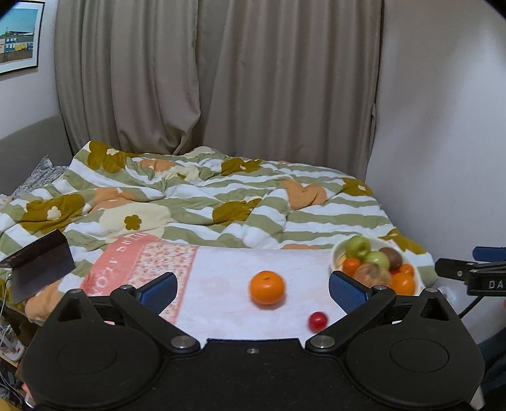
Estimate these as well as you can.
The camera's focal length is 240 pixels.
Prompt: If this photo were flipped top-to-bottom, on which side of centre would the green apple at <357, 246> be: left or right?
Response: right

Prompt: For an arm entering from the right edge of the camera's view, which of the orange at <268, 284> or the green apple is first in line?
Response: the green apple

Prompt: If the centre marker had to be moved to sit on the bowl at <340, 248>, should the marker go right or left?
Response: right

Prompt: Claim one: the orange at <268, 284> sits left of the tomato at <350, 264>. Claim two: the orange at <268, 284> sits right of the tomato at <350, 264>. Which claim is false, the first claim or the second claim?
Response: the second claim

